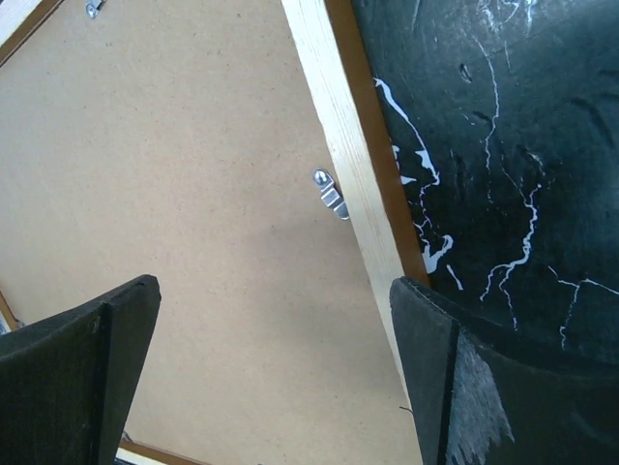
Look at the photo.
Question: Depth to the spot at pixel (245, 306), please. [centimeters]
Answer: 22.2cm

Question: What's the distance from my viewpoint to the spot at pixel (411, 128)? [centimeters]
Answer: 15.1cm

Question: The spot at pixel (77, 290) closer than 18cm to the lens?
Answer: No

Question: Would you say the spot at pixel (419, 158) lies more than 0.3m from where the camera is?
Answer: No

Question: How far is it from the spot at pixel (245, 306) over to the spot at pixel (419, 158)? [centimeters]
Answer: 12.1cm

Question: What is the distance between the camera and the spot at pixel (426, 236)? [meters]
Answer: 0.164m

